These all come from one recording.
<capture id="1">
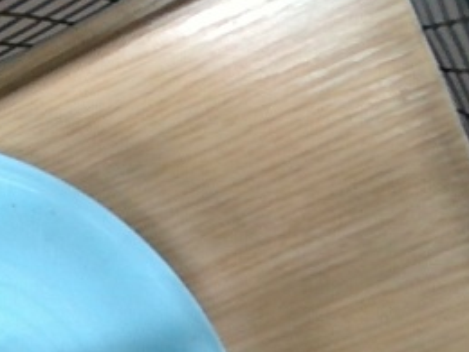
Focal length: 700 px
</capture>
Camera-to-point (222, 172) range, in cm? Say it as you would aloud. nineteen centimetres
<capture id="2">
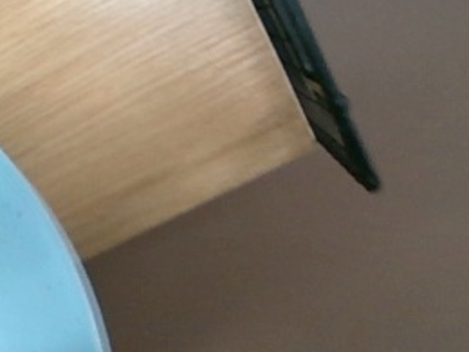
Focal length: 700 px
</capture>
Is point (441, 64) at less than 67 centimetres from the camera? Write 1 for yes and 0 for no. 1
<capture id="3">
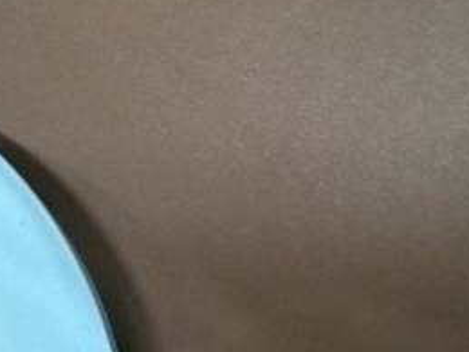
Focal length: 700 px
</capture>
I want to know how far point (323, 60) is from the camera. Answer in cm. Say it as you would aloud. sixteen centimetres
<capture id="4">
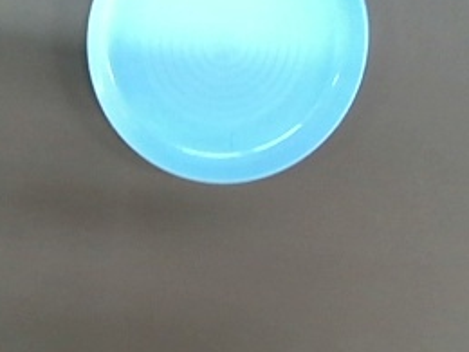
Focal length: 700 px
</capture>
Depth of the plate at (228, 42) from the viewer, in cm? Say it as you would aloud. forty-eight centimetres
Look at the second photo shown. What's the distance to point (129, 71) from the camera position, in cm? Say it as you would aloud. twenty-eight centimetres
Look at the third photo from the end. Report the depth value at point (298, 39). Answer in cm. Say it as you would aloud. twenty-one centimetres
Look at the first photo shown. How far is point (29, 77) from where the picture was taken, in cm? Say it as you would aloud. nineteen centimetres
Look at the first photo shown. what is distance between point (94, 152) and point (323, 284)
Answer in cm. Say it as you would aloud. seven centimetres
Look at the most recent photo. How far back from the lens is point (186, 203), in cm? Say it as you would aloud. fifty-one centimetres
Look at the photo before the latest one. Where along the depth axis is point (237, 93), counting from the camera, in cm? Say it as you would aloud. sixteen centimetres
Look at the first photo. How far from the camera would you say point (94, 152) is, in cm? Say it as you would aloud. nineteen centimetres
